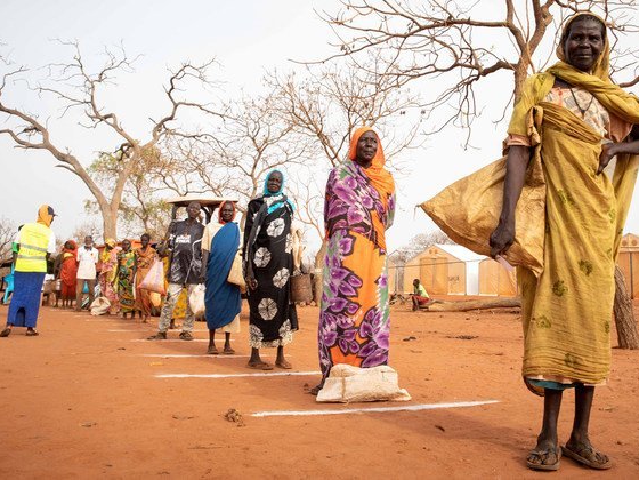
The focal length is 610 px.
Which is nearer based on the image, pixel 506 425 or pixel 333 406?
pixel 506 425

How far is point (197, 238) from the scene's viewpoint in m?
9.00

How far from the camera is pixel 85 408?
4.02 metres

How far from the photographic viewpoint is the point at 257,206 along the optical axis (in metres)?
6.37

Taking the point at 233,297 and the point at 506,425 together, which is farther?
the point at 233,297

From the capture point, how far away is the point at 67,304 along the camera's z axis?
849 inches

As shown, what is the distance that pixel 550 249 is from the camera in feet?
9.35

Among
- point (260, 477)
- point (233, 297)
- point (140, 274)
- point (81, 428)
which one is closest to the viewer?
point (260, 477)

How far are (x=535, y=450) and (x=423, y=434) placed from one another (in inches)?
30.0

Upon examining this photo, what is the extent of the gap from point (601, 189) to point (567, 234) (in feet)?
0.90

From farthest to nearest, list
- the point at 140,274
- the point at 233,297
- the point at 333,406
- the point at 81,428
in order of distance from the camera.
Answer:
1. the point at 140,274
2. the point at 233,297
3. the point at 333,406
4. the point at 81,428

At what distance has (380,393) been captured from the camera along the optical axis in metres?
4.44

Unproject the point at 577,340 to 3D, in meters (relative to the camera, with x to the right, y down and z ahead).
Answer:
(1.18, 0.46, 2.71)

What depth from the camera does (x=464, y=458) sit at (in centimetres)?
290

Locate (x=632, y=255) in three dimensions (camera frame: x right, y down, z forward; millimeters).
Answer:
(13402, 662, 25322)

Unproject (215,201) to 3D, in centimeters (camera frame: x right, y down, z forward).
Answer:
(-181, -67, 1085)

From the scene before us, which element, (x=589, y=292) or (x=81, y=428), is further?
(x=81, y=428)

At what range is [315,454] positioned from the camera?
2.98 metres

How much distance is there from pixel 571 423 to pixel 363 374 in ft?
4.80

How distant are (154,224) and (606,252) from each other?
1413 inches

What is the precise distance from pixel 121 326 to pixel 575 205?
1048 centimetres

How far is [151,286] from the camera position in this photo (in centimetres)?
1070

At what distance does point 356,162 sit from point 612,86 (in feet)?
7.49
